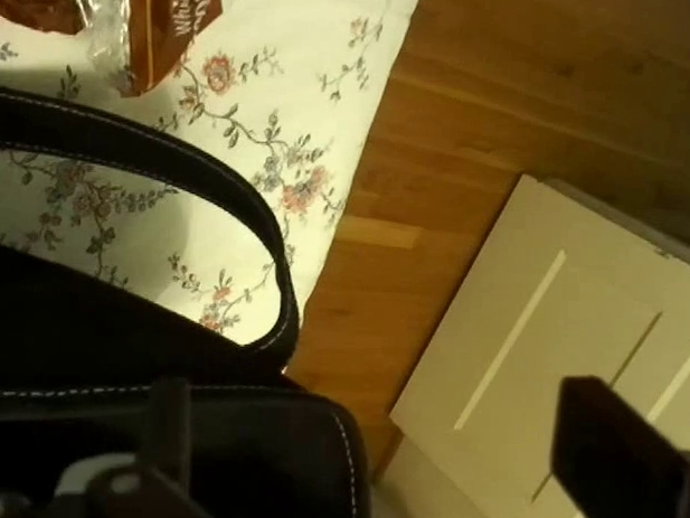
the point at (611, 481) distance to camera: 0.149 meters
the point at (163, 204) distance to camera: 0.568 meters
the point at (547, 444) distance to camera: 1.765 meters
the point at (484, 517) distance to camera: 1.852 meters
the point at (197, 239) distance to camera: 0.593 meters
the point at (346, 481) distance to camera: 0.393 meters
